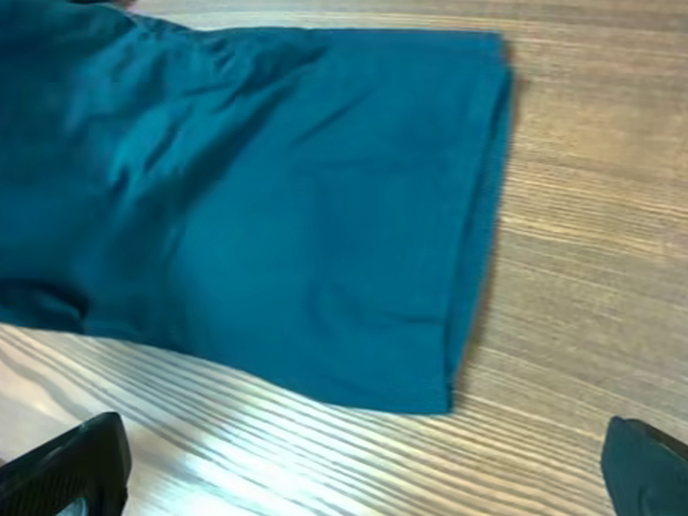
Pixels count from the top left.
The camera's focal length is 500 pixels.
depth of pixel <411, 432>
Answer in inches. 14.1
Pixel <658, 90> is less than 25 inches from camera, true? yes
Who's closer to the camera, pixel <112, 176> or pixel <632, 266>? pixel <632, 266>
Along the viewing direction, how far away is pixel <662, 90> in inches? 12.2
